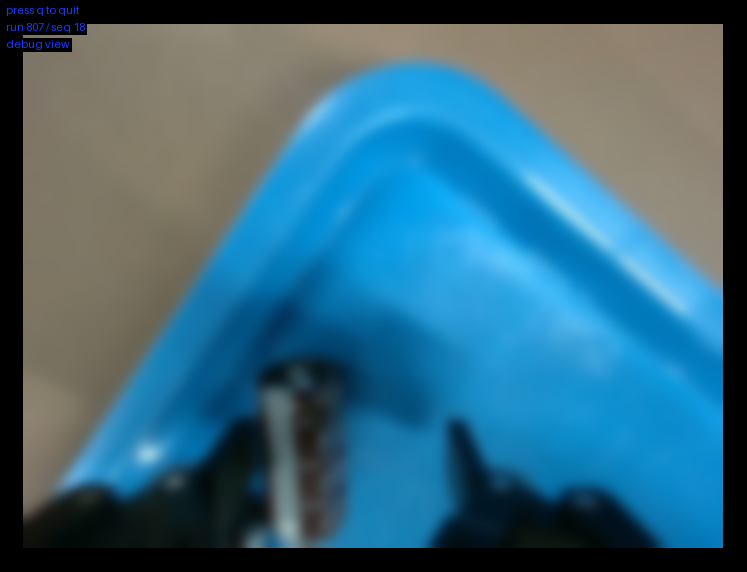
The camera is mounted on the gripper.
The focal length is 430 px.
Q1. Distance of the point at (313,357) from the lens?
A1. 6 in.

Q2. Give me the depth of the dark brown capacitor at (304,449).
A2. 5 in.

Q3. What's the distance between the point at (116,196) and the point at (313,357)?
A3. 3 in.

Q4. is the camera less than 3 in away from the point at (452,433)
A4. No.

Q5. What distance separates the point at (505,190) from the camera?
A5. 5 in.

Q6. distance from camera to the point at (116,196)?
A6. 6 in.

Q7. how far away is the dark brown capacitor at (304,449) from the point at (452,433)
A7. 2 in.

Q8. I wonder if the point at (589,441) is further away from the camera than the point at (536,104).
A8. Yes.

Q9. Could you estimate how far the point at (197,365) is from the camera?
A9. 5 in.

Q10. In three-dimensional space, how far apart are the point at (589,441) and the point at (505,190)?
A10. 4 in.

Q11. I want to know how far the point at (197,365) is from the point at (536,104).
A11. 5 in.

